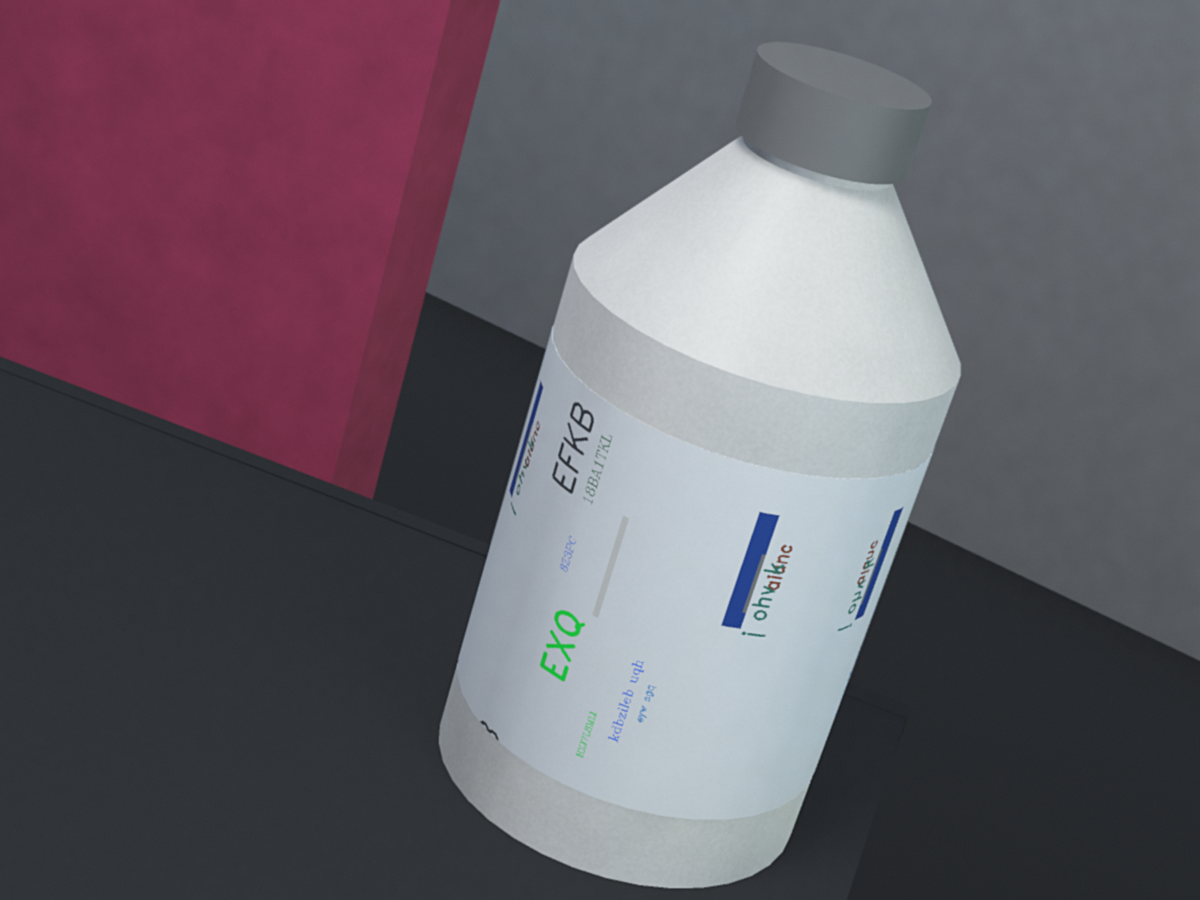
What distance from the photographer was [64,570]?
43.3 cm

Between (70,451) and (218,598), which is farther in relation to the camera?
(70,451)

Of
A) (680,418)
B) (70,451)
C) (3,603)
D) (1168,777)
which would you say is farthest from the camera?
(1168,777)

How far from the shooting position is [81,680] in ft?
1.315

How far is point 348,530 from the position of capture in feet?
1.572

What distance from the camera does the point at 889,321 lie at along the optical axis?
1.183 ft

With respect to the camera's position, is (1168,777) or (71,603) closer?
(71,603)

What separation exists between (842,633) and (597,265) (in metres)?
0.076

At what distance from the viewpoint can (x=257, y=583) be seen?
1.471 ft

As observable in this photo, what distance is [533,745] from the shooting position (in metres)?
0.386

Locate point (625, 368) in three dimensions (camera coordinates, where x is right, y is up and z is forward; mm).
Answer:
(4, 13, 359)

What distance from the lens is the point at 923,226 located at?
11.921 ft

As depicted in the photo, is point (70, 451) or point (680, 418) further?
point (70, 451)

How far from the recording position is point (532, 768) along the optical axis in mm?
387

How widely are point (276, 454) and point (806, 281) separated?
4.700ft

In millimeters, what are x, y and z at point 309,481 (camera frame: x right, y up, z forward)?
(-65, -7, 494)

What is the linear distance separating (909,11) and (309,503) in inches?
125.96

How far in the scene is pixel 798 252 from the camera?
356 millimetres

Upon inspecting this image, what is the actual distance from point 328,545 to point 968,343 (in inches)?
127.98

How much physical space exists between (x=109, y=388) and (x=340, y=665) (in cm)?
140.0

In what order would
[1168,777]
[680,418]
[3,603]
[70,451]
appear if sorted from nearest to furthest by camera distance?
[680,418], [3,603], [70,451], [1168,777]

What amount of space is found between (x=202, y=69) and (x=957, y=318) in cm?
216.8

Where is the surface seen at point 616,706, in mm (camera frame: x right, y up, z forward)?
(3, -43, 377)
